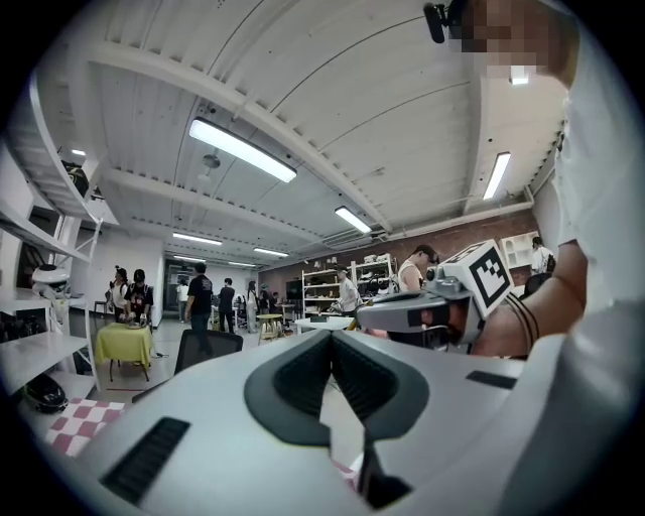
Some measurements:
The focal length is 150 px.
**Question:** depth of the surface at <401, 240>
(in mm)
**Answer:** about 3884 mm

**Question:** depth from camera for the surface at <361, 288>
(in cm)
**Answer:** about 402.0 cm

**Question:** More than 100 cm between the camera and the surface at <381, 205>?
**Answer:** yes

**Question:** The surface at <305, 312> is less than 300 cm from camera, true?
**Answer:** no

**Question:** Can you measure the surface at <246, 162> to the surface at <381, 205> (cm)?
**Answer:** about 260.4 cm

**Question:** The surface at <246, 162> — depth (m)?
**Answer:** about 1.767 m

